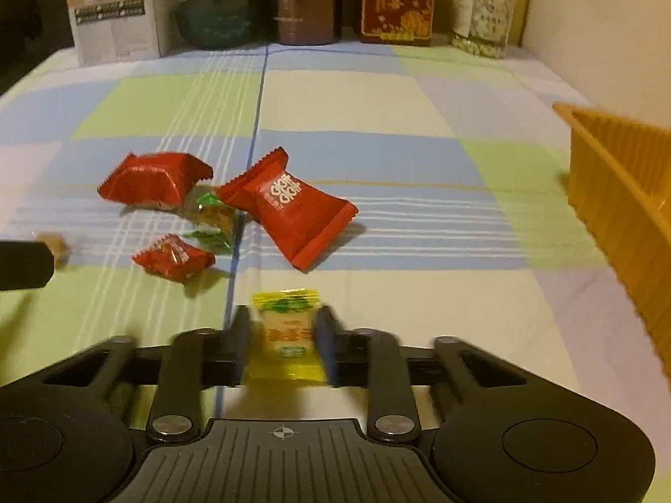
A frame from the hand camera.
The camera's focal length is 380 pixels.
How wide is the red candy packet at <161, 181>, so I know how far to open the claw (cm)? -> It measures about 3.4 cm.
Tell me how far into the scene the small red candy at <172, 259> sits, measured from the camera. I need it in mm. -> Close to 186 mm.
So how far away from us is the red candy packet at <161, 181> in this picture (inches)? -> 8.7 in, roughly.
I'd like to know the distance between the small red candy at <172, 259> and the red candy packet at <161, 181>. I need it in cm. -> Around 5.9 cm.
